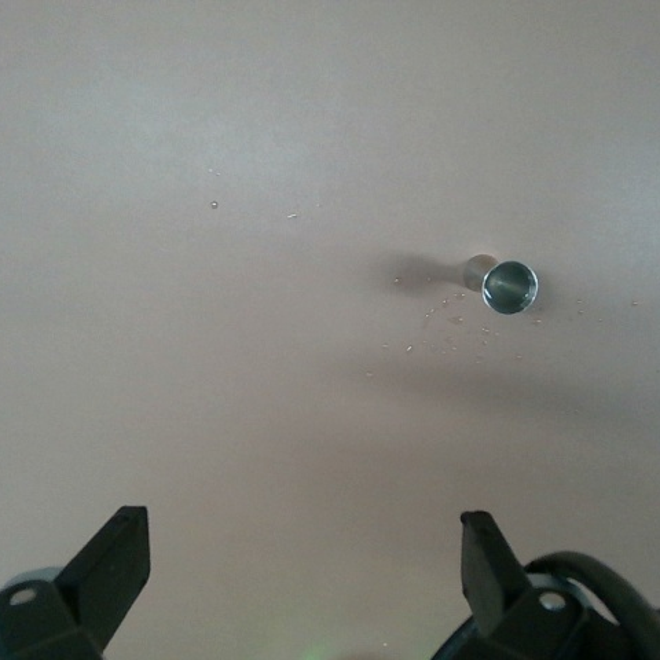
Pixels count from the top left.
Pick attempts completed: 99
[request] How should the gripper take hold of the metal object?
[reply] Grip its sides gently, keeping it level.
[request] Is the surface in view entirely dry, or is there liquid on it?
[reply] The surface has small droplets of clear liquid scattered on it.
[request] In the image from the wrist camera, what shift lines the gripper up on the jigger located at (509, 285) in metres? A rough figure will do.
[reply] 0.16 m right and 0.08 m up.
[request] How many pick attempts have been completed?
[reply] A total of 99 pick attempts have been completed.
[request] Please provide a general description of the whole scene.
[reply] A small, shiny metal cup resembling a jigger stands on a plain, pale surface, viewed from above. Small clear droplets are scattered on the surface, and two black gripper fingers are visible at the bottom of the image.
